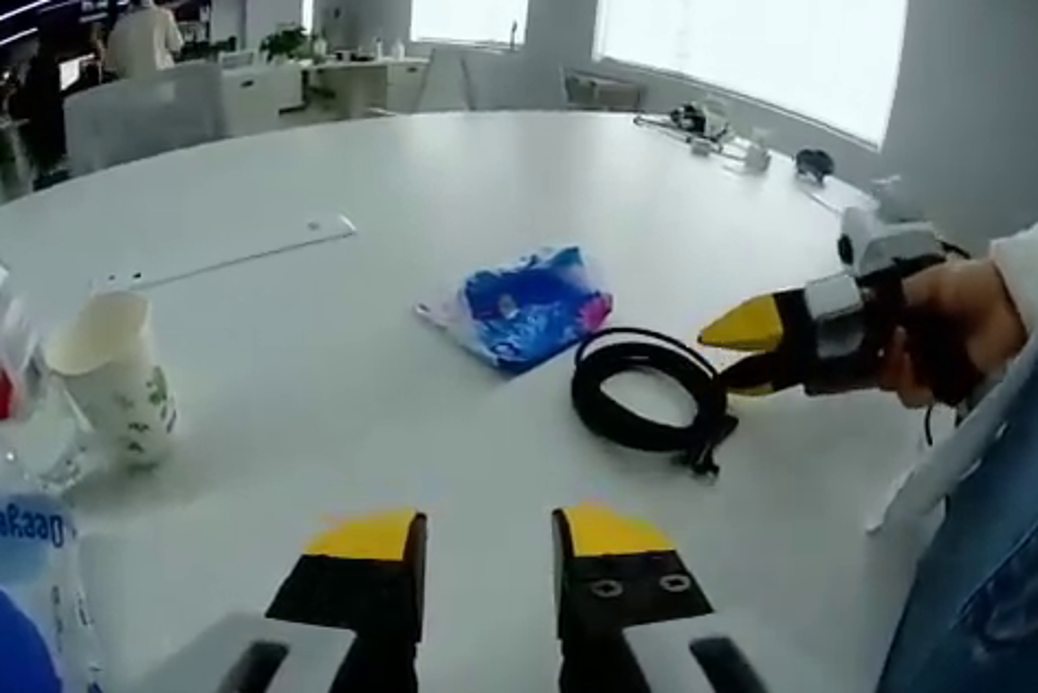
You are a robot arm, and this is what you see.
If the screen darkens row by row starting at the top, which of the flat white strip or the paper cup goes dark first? the flat white strip
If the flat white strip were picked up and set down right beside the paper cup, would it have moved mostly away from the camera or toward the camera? toward the camera
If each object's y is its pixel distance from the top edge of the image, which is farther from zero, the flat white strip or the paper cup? the paper cup
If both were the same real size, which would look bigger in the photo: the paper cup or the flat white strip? the paper cup
